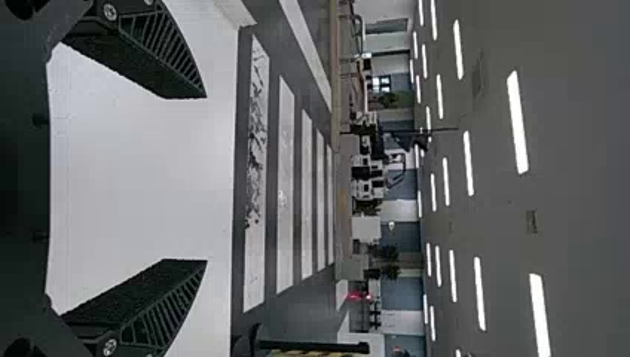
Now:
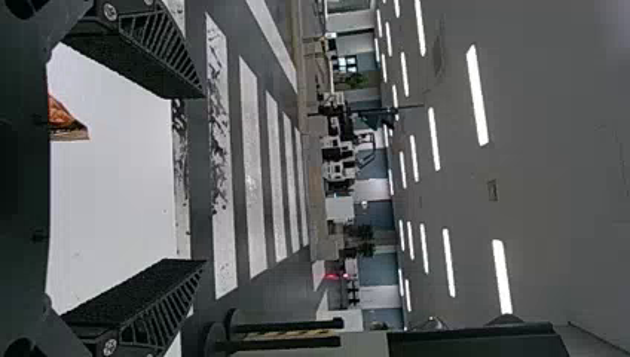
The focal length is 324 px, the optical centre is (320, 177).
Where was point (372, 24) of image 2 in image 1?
[408, 46]
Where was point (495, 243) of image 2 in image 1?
[532, 277]
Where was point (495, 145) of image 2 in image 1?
[536, 175]
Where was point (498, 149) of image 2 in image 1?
[539, 180]
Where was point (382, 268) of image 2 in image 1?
[406, 292]
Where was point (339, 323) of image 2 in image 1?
[365, 348]
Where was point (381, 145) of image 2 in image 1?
[411, 165]
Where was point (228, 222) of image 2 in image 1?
[259, 236]
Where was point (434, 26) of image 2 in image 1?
[473, 50]
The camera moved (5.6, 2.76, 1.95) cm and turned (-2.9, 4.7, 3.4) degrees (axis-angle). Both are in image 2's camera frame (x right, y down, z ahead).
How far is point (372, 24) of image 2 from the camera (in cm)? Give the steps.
Same point in image 1: (408, 46)
Lens distortion: small
Corrected for the turn = (408, 46) rotated by (2.9, -4.7, -3.4) degrees = (373, 25)
Parallax in x = 373 - 372 = 1 px, too small to triangulate
Estimated depth ≈ 1359.8 cm
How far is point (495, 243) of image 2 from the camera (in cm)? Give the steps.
Same point in image 1: (532, 277)
Lens distortion: small
Corrected for the turn = (532, 277) rotated by (2.9, -4.7, -3.4) degrees = (498, 244)
Parallax in x = 498 - 495 = 3 px, too small to triangulate
Estimated depth ≈ 387.6 cm
